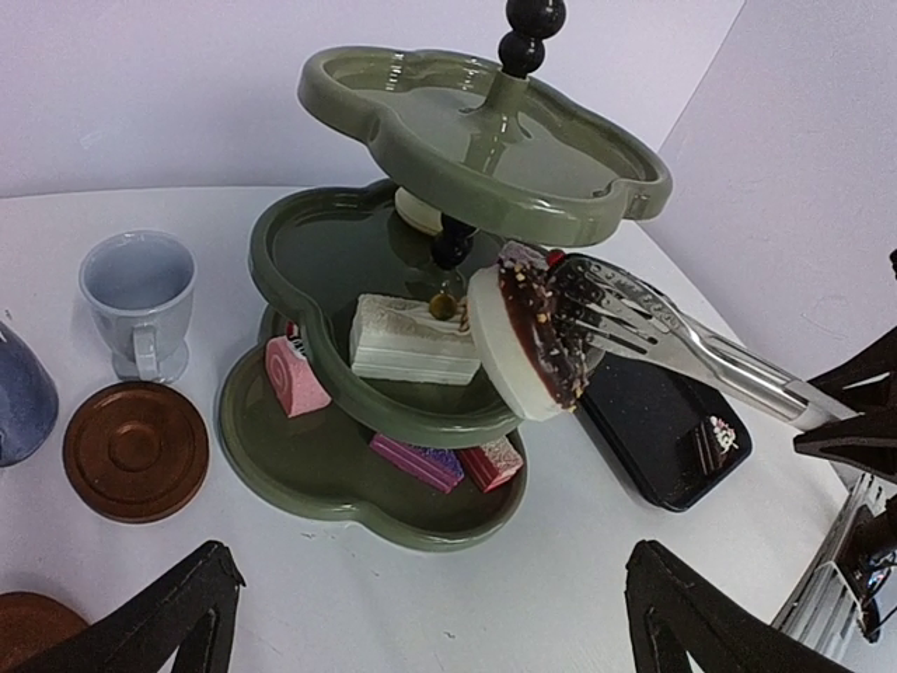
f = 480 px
Tell the distance of the fingers tips to the brown saucer near x=135, y=449. -> Roughly 28 cm.
Q: fingertip offset to the olive-green three-tier stand near x=487, y=146 in gripper frame? -> The move is 2 cm right, 7 cm up and 17 cm forward.
